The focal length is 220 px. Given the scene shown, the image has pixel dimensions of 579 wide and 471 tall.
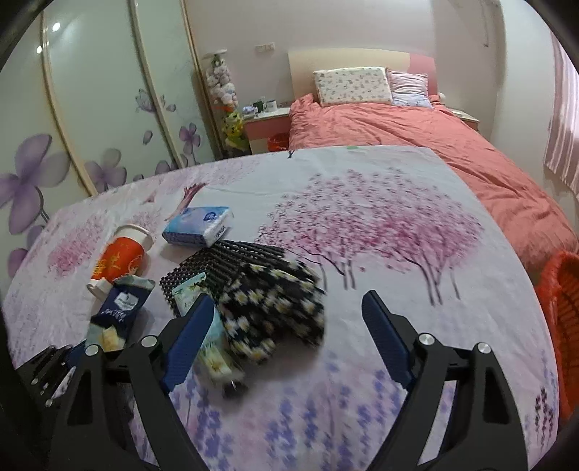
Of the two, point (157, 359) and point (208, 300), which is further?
point (208, 300)

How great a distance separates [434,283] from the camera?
159 mm

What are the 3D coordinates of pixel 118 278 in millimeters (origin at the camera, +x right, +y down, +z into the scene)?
(-160, 38, 159)

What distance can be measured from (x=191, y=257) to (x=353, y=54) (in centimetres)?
218.0

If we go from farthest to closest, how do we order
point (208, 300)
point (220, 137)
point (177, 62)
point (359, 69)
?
point (220, 137) → point (359, 69) → point (177, 62) → point (208, 300)

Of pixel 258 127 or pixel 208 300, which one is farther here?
pixel 258 127

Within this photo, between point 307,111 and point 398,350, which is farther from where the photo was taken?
point 307,111

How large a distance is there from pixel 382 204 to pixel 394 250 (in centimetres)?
7.0

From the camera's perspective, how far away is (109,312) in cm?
13.5

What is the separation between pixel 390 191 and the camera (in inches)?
10.12

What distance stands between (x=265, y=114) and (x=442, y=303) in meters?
1.97

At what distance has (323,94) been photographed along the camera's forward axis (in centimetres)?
156.3

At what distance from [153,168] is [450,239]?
1524mm

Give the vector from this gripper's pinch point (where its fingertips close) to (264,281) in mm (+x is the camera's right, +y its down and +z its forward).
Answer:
(-17, -10, 2)

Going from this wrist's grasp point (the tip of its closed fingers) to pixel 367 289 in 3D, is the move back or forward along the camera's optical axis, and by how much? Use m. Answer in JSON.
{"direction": "forward", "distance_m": 0.040}

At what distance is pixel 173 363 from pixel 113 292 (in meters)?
0.15

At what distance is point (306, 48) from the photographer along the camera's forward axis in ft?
4.89

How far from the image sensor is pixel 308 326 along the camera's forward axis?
0.13 meters

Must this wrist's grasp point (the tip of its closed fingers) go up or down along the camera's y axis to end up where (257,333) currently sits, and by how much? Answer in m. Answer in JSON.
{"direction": "down", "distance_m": 0.020}

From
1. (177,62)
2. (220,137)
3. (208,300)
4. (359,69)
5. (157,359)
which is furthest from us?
(220,137)

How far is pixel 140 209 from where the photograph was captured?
0.32 metres

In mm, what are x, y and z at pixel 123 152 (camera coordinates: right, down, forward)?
(-933, -470, 916)

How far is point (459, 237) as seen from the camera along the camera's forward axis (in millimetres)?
187

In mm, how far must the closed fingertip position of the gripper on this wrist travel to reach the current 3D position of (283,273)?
16

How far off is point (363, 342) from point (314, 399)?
0.05 metres

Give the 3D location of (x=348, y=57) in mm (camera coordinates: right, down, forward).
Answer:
(525, -1614, 1471)

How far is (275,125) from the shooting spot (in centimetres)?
171.7
